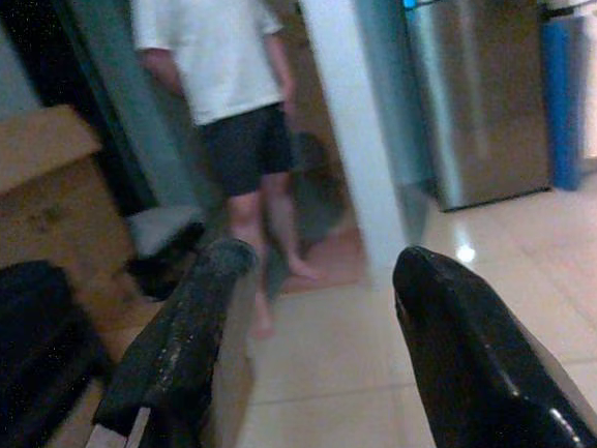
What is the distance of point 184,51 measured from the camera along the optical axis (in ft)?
3.79

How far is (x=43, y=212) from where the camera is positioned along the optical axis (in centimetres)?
98.0

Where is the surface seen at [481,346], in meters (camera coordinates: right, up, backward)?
(0.028, -0.019, -0.066)

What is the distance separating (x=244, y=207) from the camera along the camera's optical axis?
1.32m

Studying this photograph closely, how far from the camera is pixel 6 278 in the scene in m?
0.79

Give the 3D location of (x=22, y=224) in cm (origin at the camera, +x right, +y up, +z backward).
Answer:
(-61.3, 0.0, -92.6)

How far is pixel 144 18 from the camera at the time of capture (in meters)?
1.09

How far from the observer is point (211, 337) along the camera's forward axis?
6.6cm

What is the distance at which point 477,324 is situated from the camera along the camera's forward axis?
0.224 feet

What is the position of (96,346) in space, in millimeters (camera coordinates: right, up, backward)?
(-406, -246, -843)

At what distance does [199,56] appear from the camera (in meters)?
1.16

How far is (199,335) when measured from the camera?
0.214 feet
